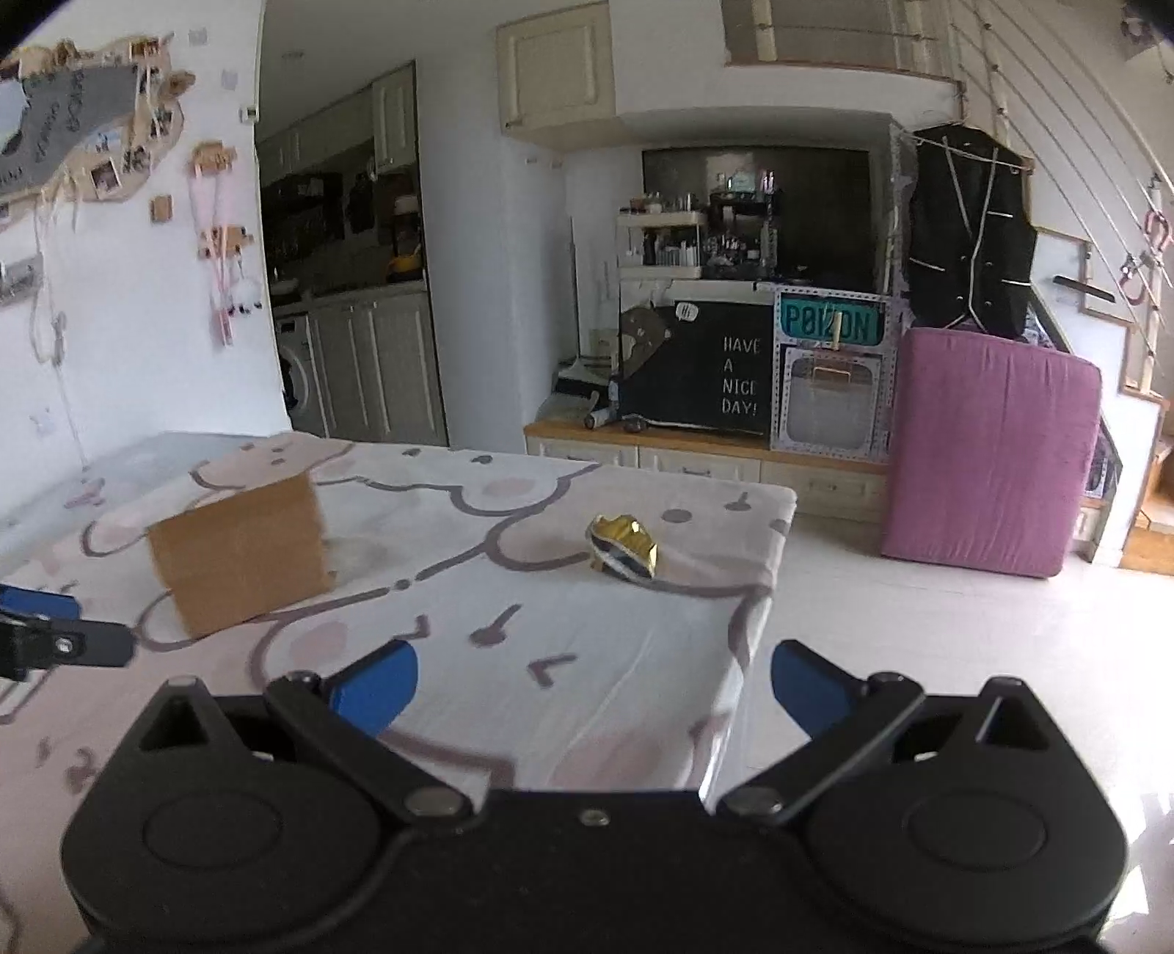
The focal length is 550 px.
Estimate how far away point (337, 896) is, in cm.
4.1
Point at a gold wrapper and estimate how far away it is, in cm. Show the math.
Location: (621, 544)
Edge pixels: (591, 547), (657, 547)
Apparent size = 657 - 591 = 66 px
True size ≈ 4.5 cm
Depth = focal length * true size / apparent size = 550 * 4.5 / 66 = 37.5 cm
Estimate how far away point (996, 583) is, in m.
1.476
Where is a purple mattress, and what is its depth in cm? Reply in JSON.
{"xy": [996, 422], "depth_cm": 134.4}
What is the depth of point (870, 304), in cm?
156.4
